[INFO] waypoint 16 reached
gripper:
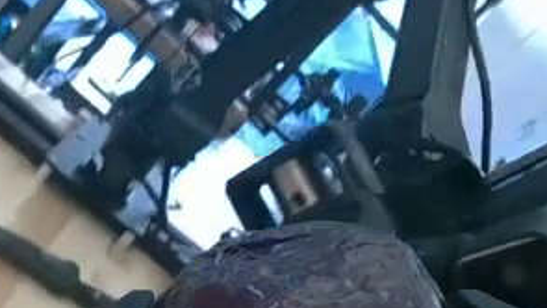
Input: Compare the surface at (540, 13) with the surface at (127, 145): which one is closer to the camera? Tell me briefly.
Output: Closer: the surface at (127, 145)
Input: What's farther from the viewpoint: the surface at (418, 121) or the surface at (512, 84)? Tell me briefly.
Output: I think the surface at (512, 84).
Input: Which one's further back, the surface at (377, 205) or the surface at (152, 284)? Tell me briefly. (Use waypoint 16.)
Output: The surface at (152, 284) sits farther back.
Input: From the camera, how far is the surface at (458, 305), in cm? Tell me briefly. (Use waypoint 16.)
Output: That's 10.1 cm.
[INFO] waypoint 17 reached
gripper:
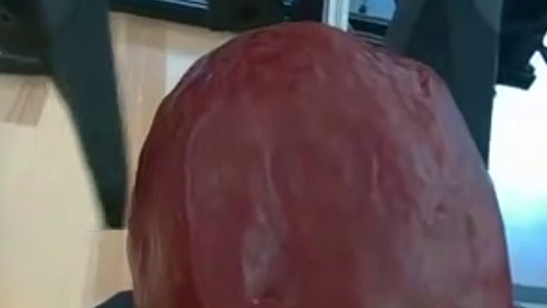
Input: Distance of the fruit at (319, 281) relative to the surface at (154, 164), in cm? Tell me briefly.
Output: About 3.0 cm, straight-line.
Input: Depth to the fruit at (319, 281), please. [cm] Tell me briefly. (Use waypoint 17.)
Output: About 7.6 cm.
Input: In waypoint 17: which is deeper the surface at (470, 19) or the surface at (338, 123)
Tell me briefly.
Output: It's the surface at (470, 19).
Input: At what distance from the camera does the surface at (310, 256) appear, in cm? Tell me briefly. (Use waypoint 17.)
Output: Its depth is about 7.7 cm.
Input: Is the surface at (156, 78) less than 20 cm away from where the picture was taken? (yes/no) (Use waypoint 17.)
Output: No.
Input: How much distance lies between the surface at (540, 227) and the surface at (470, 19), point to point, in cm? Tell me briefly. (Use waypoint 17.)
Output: Around 214.0 cm, point to point.
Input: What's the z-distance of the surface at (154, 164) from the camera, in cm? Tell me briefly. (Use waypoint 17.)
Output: Roughly 8.8 cm.
